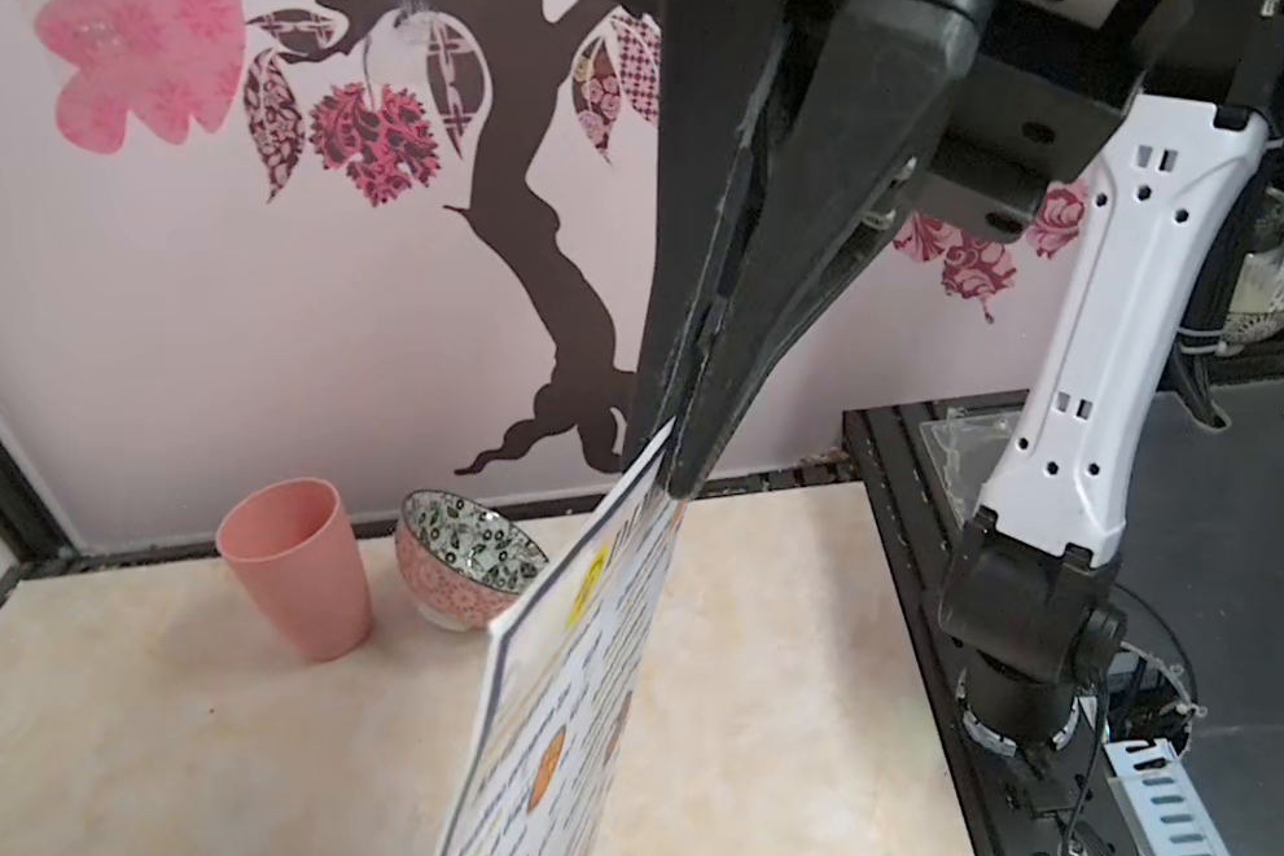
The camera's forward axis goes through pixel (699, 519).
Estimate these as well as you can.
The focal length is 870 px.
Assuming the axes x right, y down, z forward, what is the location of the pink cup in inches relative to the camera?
(-12.0, 1.0, 24.5)

